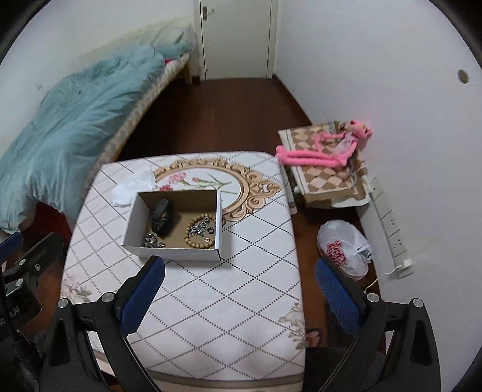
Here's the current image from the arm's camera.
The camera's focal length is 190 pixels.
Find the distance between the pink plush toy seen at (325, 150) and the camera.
Depth: 839 mm.
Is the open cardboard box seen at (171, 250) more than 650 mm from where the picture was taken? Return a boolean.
false
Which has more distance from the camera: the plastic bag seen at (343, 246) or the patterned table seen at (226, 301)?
Probably the plastic bag.
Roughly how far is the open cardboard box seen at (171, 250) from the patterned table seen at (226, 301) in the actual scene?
About 131 mm, straight-line.
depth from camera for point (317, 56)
About 880 mm from the camera.
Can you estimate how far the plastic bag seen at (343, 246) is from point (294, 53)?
It's about 1672 mm.
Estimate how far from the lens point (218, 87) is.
Roughly 1784 mm.
